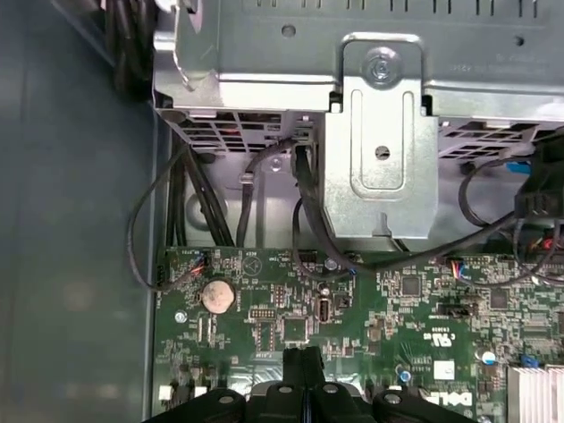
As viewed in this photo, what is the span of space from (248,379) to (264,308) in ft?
0.149

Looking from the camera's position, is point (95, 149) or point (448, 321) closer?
point (95, 149)

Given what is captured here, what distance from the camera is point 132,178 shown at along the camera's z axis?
0.192 m

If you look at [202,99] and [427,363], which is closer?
[202,99]

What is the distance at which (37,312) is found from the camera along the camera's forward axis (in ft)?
0.381

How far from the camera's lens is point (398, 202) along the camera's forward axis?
148mm

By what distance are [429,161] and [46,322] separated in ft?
0.521

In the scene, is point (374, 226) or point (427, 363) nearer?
point (374, 226)

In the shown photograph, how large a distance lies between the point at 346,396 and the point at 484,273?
0.558 feet

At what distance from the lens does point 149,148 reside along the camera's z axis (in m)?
0.214

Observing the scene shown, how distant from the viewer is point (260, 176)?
24.5 cm

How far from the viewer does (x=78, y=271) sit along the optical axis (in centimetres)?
14.1

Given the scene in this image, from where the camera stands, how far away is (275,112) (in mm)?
157

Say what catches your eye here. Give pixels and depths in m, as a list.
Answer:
- metal drive cage (380, 131): 0.150 m
- green motherboard (398, 301): 0.228 m
- round coin battery (217, 296): 0.219 m

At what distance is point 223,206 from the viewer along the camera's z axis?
0.803 feet

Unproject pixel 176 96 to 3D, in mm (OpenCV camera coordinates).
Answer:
(-45, -49, 151)

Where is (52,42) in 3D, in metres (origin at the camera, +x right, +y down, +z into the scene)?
(-0.080, -0.059, 0.122)

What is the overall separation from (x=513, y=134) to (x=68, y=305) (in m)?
0.217
